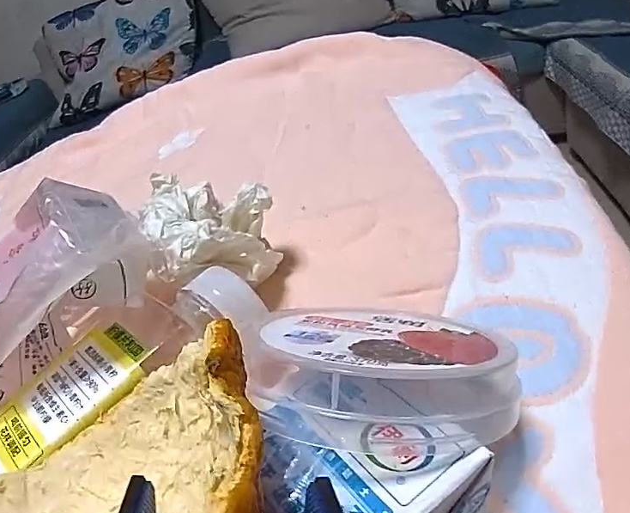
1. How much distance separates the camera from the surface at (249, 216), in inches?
The camera is 9.5 in from the surface at (249, 216).
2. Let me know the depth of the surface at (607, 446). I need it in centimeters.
About 15.5 cm.
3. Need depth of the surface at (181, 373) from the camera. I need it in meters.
It's 0.128 m away.
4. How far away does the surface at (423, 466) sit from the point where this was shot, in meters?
I'd estimate 0.123 m.
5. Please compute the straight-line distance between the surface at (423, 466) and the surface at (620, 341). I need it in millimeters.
It comes to 117 mm.
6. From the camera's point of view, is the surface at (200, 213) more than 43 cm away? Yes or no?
No
